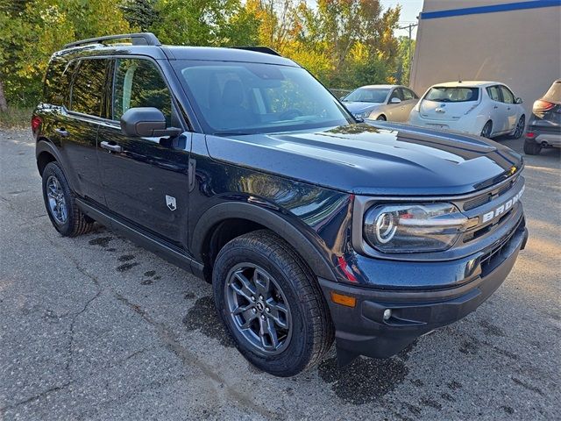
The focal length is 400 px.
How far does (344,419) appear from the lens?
2041 mm

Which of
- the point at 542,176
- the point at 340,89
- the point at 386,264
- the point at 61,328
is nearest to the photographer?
the point at 386,264

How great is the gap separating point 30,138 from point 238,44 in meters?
9.08

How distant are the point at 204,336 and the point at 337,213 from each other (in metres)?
1.44

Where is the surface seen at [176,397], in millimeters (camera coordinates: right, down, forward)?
(-565, 1017, 2160)

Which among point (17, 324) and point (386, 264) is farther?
point (17, 324)

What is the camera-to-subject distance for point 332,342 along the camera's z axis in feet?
6.98

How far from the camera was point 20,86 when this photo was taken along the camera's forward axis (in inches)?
578

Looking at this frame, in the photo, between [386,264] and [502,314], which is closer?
[386,264]

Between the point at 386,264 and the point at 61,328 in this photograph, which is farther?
the point at 61,328

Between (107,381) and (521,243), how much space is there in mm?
2614

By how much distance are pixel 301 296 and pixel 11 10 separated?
15.3 meters

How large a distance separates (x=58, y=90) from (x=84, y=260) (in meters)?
1.79

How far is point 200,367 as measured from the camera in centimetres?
240

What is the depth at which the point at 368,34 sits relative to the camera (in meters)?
34.9

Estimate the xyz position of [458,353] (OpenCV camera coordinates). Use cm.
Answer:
(115, 92, 255)

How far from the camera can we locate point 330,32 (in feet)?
110

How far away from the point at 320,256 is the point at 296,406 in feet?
2.84

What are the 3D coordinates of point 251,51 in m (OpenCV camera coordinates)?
(-0.26, -1.41, 3.52)

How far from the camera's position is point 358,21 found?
33938 mm

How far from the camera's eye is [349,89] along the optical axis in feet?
80.0

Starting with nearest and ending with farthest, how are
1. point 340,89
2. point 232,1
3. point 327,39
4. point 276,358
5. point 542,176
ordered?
point 276,358 → point 542,176 → point 232,1 → point 340,89 → point 327,39

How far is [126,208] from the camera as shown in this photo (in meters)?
3.18
